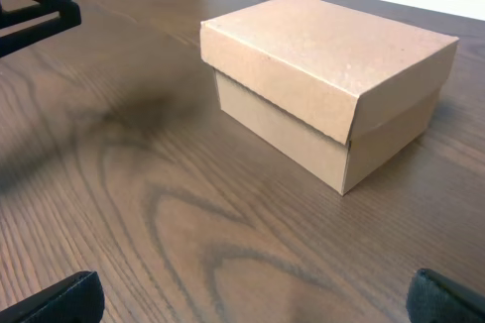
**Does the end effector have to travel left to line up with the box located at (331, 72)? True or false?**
False

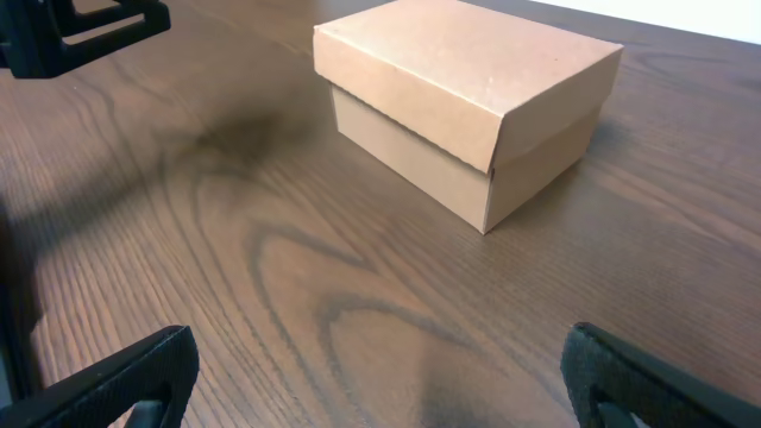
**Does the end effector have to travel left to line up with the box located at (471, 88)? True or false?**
False

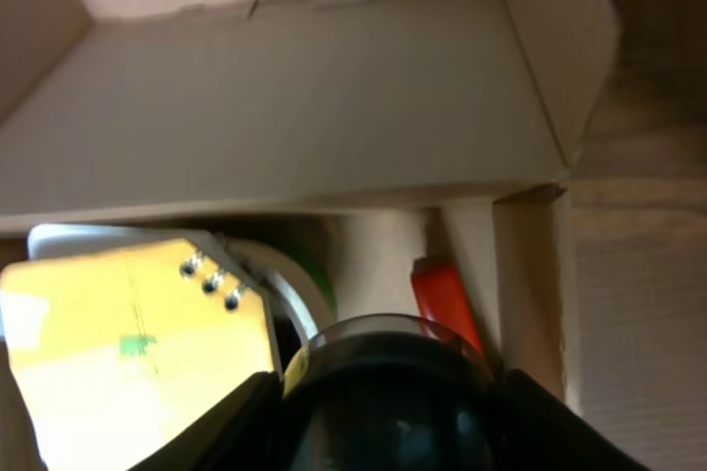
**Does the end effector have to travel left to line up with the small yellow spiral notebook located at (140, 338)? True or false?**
True

